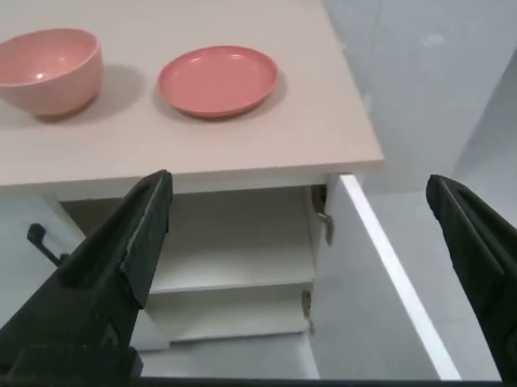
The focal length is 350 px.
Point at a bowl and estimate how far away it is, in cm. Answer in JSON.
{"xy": [41, 69], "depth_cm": 49.4}
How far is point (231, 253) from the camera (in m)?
0.76
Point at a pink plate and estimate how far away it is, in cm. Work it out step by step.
Position in the image: (218, 80)
Edges: (158, 81), (276, 81)
Apparent span = 276 - 158 = 118 px
True span ≈ 16.7 cm
Distance = focal length * true span / apparent span = 350 * 16.7 / 118 = 49.5 cm
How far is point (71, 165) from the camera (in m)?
0.41
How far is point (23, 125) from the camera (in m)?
0.46
